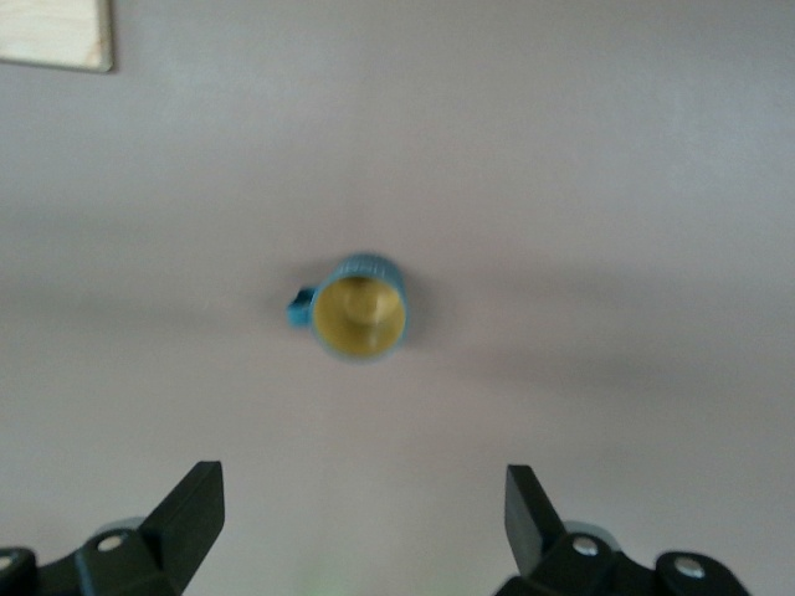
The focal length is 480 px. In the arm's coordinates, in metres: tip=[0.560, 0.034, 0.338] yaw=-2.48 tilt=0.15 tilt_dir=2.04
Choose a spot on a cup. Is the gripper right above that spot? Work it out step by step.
Cup: pixel (358, 306)
Where the gripper would land: (394, 281)
Offset right in the image ≈ -0.039 m
Offset up in the image ≈ -0.035 m
Image right, in the arm's axes = (cos(yaw), sin(yaw)) = (cos(-2.48), sin(-2.48)) = (-0.789, -0.614)
Image up, in the arm's axes = (-sin(yaw), cos(yaw)) = (0.614, -0.789)
Move = offset right * image right + offset up * image up = -0.039 * (-0.789, -0.614) + (-0.035) * (0.614, -0.789) = (0.009, 0.052) m
Goal = tip + move = (0.560, 0.034) + (0.009, 0.052) = (0.569, 0.086) m
Distance to move = sqrt(0.009^2 + 0.052^2) = 0.053 m
Lined up (within 0.02 m)? 0.053 >= 0.02, so no
